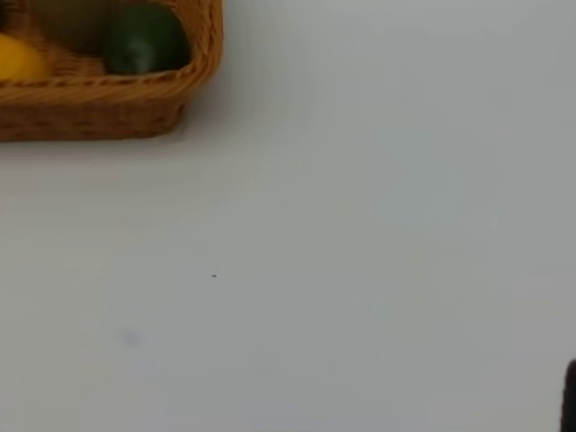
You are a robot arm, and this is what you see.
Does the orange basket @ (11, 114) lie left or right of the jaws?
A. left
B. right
A.
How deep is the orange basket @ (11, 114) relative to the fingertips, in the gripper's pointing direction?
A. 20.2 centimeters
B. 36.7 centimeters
B.
